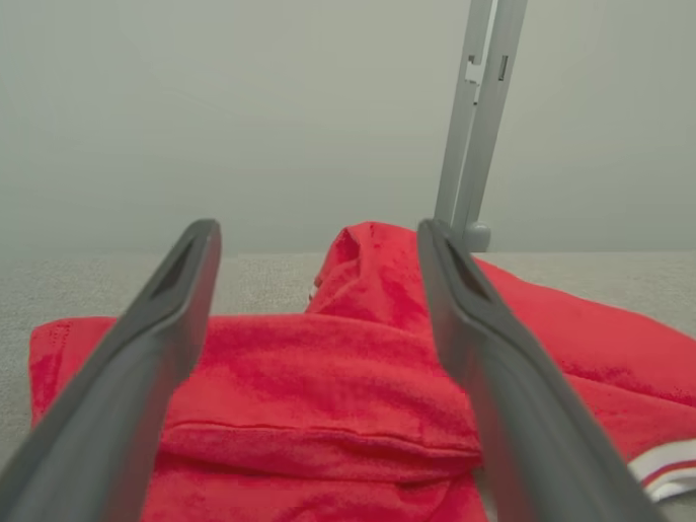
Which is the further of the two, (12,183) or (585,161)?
(585,161)

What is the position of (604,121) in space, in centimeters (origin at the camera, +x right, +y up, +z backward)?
(38.6, 21.2, -76.1)

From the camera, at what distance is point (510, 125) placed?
0.74 metres

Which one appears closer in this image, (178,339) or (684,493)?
(178,339)

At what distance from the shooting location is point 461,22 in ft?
2.12

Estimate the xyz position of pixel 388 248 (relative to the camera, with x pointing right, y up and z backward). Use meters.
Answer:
(0.022, 0.007, -0.283)

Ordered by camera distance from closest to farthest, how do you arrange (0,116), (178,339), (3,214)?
(178,339)
(0,116)
(3,214)

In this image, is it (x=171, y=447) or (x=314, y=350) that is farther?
(x=314, y=350)

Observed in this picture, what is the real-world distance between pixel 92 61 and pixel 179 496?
1.868 ft

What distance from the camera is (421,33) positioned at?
643mm

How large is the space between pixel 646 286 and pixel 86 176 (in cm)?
67.1

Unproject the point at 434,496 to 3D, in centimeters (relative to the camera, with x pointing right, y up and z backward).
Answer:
(3.7, -10.3, -23.2)

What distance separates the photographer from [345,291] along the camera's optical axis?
25.9cm

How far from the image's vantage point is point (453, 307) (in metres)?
0.09

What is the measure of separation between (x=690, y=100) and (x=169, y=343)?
0.92 meters

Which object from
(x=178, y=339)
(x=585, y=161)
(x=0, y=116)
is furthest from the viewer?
(x=585, y=161)

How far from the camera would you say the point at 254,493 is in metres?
0.22

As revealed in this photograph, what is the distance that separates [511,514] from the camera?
74 millimetres

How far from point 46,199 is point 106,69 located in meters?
0.21

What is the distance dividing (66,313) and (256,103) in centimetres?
40.9

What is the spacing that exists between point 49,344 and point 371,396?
0.17m

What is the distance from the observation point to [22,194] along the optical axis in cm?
65.1

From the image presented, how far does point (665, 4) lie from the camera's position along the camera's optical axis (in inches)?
26.75
